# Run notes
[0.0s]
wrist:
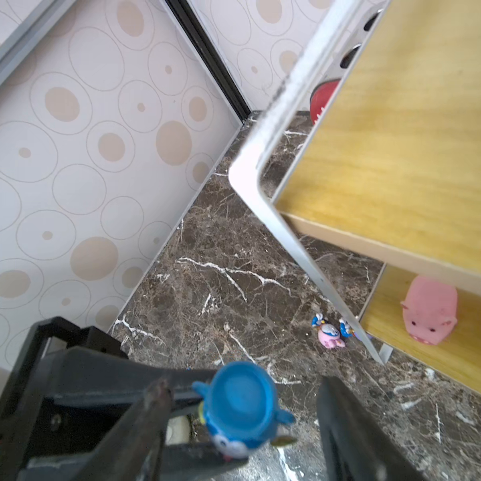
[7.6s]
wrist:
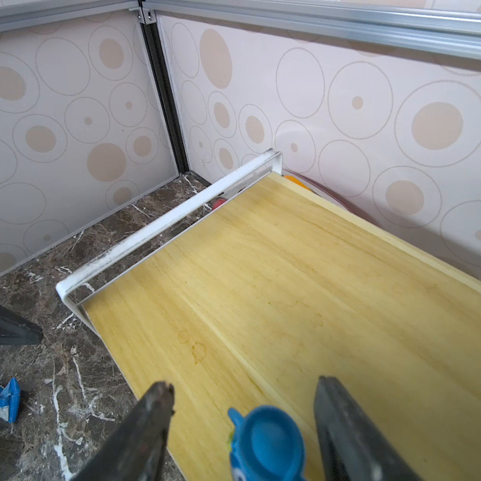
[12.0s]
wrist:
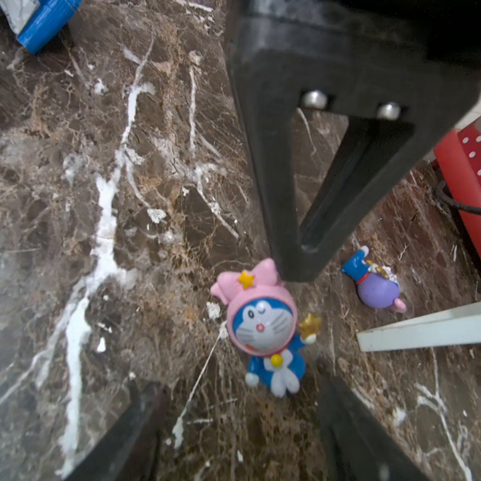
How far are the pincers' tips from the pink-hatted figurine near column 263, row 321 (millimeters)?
The fingertips are 23 millimeters from the pink-hatted figurine near column 263, row 321.

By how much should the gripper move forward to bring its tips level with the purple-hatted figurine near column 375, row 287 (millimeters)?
95 millimeters.

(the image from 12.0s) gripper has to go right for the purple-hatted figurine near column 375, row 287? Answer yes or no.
Yes.

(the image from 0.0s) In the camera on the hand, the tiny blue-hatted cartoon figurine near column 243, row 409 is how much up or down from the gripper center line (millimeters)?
Roughly 2 millimeters down.

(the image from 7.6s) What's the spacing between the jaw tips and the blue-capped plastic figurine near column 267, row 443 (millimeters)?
About 16 millimeters.

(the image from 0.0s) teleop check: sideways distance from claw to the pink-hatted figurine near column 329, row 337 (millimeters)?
112 millimeters to the right or so.

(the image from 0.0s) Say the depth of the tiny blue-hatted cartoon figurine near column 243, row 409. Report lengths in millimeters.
That's 92 millimeters.

